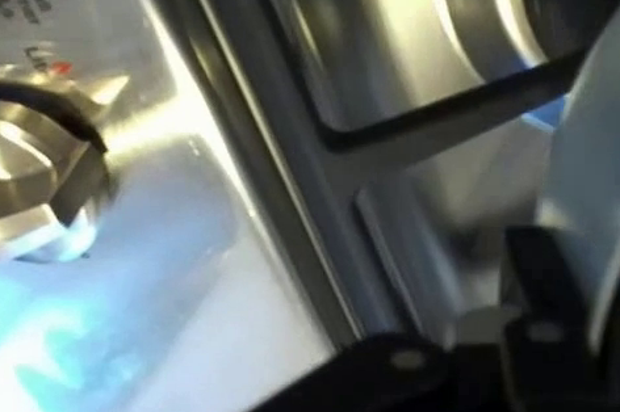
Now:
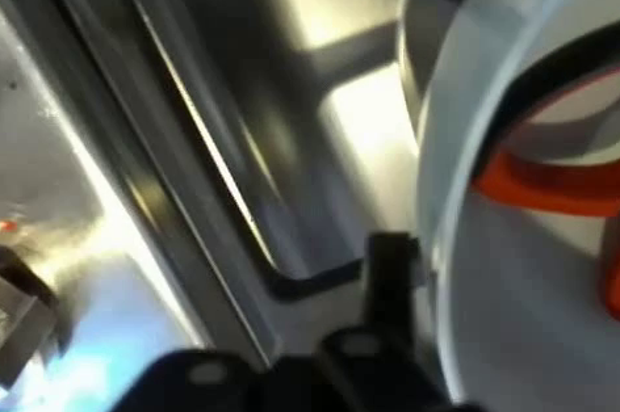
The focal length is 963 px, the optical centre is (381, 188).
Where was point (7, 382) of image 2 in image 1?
[65, 220]
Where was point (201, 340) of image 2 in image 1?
[247, 193]
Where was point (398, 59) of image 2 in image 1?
out of view
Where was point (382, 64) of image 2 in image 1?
out of view
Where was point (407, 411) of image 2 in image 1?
on the gripper
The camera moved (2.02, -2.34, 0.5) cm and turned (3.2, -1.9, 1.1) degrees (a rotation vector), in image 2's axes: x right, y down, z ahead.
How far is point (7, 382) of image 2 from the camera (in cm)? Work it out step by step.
In image 1: (65, 220)
Lens distortion: small
With the camera's turn undone = (65, 220) rotated by (-3.2, 1.9, -1.1) degrees = (100, 279)
Parallax in y = 279 - 382 = -103 px
Pixels from centre = 279 - 188 = 91 px
Depth = (focal length * move down - pixels from centre * move ahead) / parallax = (963 * (-2.34) - 91 * 0.5) / (-103) = (-2253.42 - 45.5) / (-103) = -2298.92 / (-103) = 22.3 cm
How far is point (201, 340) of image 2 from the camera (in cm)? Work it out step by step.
In image 1: (247, 193)
Lens distortion: small
With the camera's turn undone = (247, 193) rotated by (-3.2, 1.9, -1.1) degrees = (280, 249)
Parallax in y = 249 - 340 = -91 px
Pixels from centre = 249 - 188 = 61 px
Depth = (focal length * move down - pixels from centre * move ahead) / parallax = (963 * (-2.34) - 61 * 0.5) / (-91) = (-2253.42 - 30.5) / (-91) = -2283.92 / (-91) = 25.1 cm
